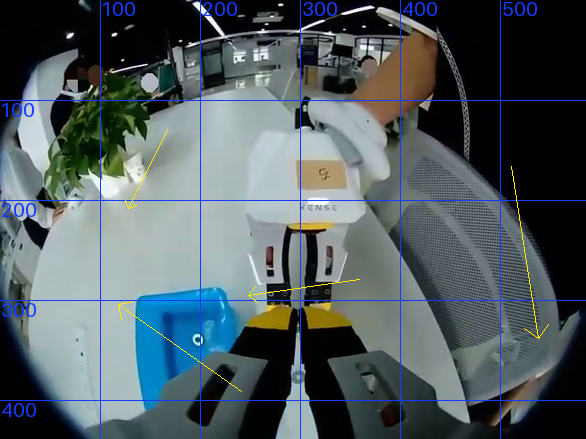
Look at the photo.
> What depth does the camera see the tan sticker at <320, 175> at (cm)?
9.6 centimetres
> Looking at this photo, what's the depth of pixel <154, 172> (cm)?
42.5 centimetres
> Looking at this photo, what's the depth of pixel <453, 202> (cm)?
21.6 centimetres
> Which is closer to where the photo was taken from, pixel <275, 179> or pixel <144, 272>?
pixel <275, 179>
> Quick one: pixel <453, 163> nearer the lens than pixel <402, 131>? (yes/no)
yes
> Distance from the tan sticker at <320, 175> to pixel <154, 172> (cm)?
54.2 centimetres
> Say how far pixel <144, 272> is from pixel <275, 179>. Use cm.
29.0 centimetres
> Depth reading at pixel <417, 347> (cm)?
16.8 centimetres
